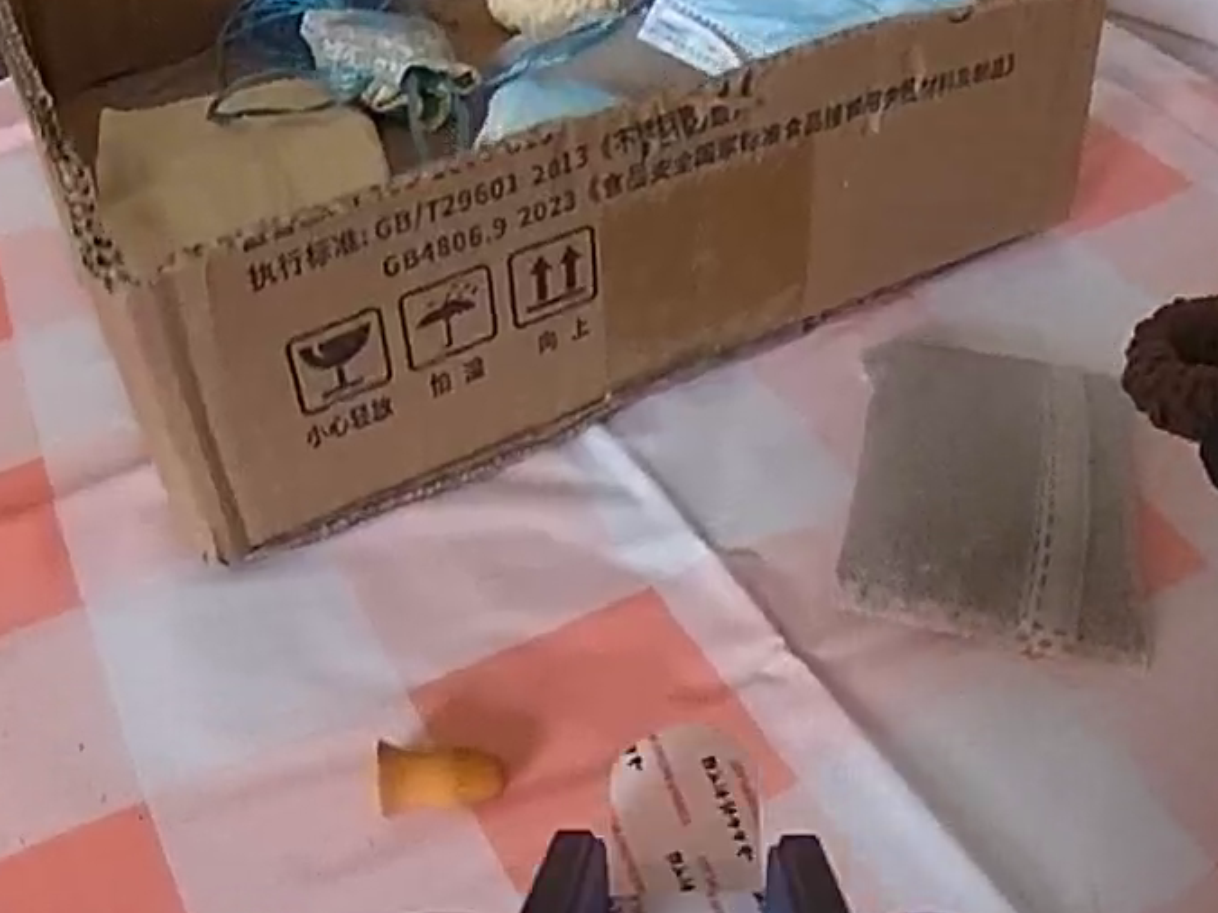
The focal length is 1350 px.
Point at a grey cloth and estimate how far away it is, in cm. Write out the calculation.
Pixel: (991, 518)
Edges: (858, 479), (1133, 520)
Span in the image = sqrt((1133 - 858)^2 + (520 - 479)^2) = 278 px
Actual span: about 6.3 cm
Distance = focal length * actual span / span in the image = 1350 * 6.3 / 278 = 30.6 cm
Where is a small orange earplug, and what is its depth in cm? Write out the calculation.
Pixel: (410, 780)
Edges: (376, 779), (506, 779)
Span in the image = 506 - 376 = 130 px
Actual span: about 2.4 cm
Distance = focal length * actual span / span in the image = 1350 * 2.4 / 130 = 24.9 cm
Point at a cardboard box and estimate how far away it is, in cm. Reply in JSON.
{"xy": [349, 356], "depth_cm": 26.1}
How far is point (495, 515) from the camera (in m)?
0.295
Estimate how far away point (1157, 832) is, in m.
0.237
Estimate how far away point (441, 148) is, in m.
0.364
